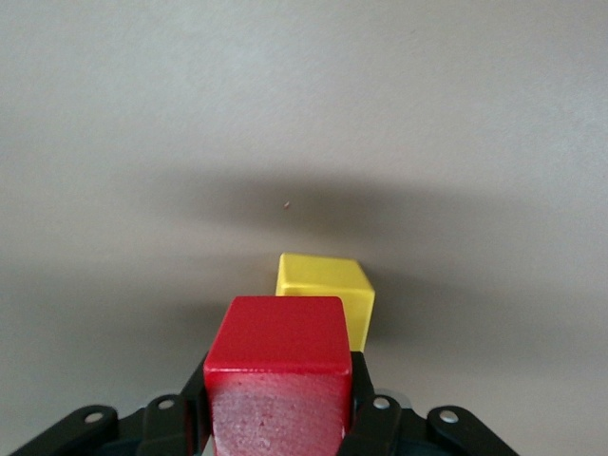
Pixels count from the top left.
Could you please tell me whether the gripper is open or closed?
The gripper appears to be closed around a block, with its fingers held apart by it.
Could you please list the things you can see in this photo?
Red block, yellow block, black gripper fingers
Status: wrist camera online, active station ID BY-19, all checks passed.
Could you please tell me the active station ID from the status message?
BY-19
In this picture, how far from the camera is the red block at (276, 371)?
0.121 m
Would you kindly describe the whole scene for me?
The camera looks down at a plain, light grey surface with soft shadows across it. Black gripper parts with round metallic fasteners reach in from the bottom edge, on either side of a block in the foreground. Another block of a different colour sits just behind it.
